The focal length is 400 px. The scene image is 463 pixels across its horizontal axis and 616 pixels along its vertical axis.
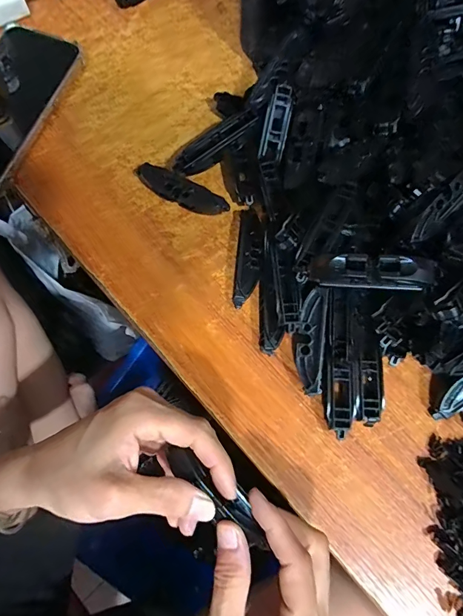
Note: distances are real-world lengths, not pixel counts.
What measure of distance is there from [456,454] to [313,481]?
100 millimetres

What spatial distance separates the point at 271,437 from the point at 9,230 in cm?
57.3

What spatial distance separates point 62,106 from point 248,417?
0.319 m

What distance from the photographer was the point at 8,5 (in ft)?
1.216

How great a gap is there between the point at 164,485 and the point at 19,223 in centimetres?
61.1

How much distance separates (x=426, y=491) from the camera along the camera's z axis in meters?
0.273

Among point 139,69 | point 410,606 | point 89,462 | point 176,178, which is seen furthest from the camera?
point 139,69

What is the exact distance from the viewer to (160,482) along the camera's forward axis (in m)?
0.210

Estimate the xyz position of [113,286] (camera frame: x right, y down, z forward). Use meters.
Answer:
(-0.093, -0.017, 0.313)

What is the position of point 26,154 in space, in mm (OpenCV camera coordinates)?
(-178, -133, 344)

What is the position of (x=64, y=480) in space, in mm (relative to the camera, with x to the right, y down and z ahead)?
(-86, 89, 203)

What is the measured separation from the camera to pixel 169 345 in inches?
11.70

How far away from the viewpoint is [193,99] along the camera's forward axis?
366 mm

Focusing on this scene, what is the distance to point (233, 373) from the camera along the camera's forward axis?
0.292 meters

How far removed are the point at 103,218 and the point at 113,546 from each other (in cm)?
32.4

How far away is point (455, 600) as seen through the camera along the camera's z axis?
0.823 feet

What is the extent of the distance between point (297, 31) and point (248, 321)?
239mm

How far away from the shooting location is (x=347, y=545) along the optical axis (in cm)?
26.0

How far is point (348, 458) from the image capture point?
0.276 metres

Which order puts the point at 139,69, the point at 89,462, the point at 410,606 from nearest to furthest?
the point at 89,462 < the point at 410,606 < the point at 139,69

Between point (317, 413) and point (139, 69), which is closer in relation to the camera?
point (317, 413)

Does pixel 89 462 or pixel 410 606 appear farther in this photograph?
pixel 410 606
